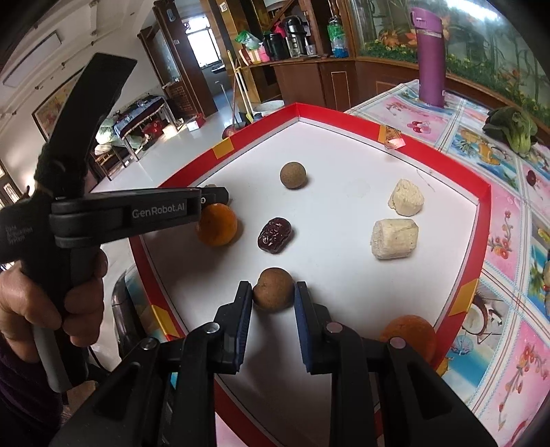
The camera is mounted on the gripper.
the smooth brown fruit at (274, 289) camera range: 11 centimetres
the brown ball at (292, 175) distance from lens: 17 centimetres
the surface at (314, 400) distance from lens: 9 centimetres
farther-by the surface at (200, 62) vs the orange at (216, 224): 326 centimetres
